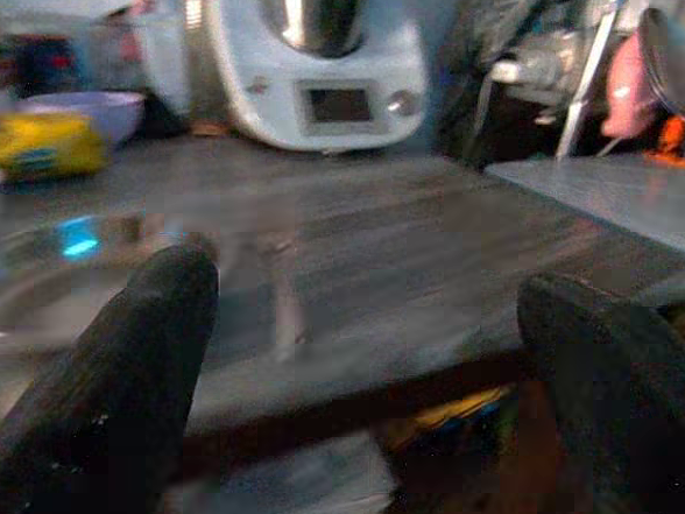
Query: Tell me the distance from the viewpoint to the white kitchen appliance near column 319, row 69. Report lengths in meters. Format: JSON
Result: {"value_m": 0.626}
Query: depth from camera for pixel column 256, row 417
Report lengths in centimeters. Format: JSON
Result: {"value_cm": 24.2}
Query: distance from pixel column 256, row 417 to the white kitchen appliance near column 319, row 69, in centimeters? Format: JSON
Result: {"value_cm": 50.9}
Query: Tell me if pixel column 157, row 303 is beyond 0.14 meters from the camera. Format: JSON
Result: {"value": false}
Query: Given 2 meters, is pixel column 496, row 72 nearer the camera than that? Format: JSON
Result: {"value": true}
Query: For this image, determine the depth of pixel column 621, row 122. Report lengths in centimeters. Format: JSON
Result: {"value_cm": 67.8}
